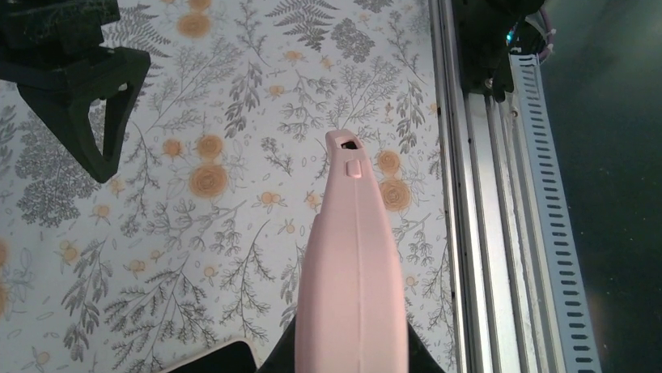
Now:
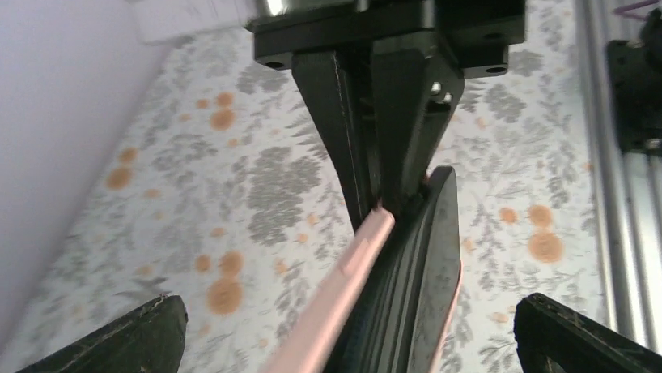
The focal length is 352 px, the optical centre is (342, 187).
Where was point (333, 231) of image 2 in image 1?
[145, 198]
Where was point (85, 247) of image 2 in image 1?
out of view
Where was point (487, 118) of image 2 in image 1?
[335, 57]
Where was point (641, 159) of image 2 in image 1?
[480, 99]
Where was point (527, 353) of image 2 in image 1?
on the gripper
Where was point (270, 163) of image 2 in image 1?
hidden
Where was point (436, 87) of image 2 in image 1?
out of view
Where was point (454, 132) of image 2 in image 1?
[298, 72]
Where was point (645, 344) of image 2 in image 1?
[481, 280]
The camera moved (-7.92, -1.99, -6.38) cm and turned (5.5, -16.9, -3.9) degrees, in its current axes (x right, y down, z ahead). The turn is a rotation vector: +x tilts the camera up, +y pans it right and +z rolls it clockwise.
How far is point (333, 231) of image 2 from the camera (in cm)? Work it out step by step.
Same point in image 1: (145, 198)
Lens distortion: small
Corrected for the turn = (145, 198) rotated by (-5.5, 16.9, 3.9) degrees = (263, 220)
Disparity in x = 263 - 333 = -70 px
Pixels from centre = 263 - 342 = -79 px
Depth = (focal length · move right - pixels from centre · move ahead) / disparity = (352 · (-7.92) - (-79) · (-6.38)) / (-70) = (-2787.84 - 504.02) / (-70) = -3291.86 / (-70) = 47.0 cm
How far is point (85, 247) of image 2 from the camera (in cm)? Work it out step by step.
Same point in image 1: out of view, so can't triangulate
Depth by eye ≈ 48.9 cm
